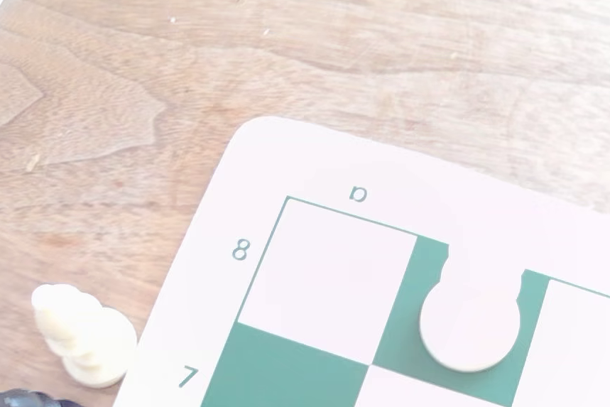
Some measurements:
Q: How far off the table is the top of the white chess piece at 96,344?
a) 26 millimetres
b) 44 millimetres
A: b)
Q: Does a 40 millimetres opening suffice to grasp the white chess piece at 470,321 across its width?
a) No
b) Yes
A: b)
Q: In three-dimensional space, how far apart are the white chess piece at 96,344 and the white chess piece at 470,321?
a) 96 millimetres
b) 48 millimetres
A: a)
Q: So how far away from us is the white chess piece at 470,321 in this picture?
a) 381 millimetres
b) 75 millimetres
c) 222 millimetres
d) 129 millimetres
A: c)
